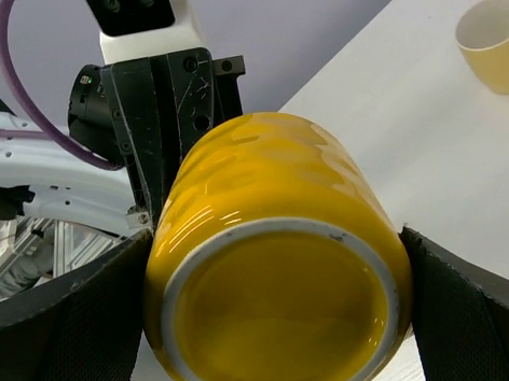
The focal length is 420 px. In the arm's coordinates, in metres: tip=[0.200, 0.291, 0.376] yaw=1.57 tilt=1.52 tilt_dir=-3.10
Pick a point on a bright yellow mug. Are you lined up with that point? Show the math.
Bright yellow mug: pixel (278, 276)
Going straight down, the gripper lands at: (277, 239)
Offset right in the image ≈ 0.011 m
Offset up in the image ≈ -0.022 m
Image right, in the arm's axes = (cos(yaw), sin(yaw)) = (cos(1.57), sin(1.57)) = (0.001, 1.000)
Image up, in the arm's axes = (-sin(yaw), cos(yaw)) = (-1.000, 0.001)
Move = offset right × image right + offset up × image up = 0.011 × (0.001, 1.000) + (-0.022) × (-1.000, 0.001) = (0.022, 0.011) m
Goal = tip + move = (0.200, 0.291) + (0.022, 0.011) = (0.222, 0.302) m
Length of the move = √(0.022² + 0.011²) = 0.025 m
Lined up (within 0.02 m)? 0.025 ≥ 0.02, so no
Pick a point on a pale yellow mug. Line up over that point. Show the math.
Pale yellow mug: pixel (496, 55)
Going straight down, the gripper lands at: (277, 239)
Offset right in the image ≈ 0.103 m
Offset up in the image ≈ 0.312 m
Image right, in the arm's axes = (cos(yaw), sin(yaw)) = (cos(1.57), sin(1.57)) = (0.001, 1.000)
Image up, in the arm's axes = (-sin(yaw), cos(yaw)) = (-1.000, 0.001)
Move = offset right × image right + offset up × image up = 0.103 × (0.001, 1.000) + 0.312 × (-1.000, 0.001) = (-0.312, 0.103) m
Goal = tip + move = (0.200, 0.291) + (-0.312, 0.103) = (-0.112, 0.394) m
Length of the move = √((-0.312)² + 0.103²) = 0.329 m
Lined up to begin with (within 0.02 m)? 0.329 ≥ 0.02, so no
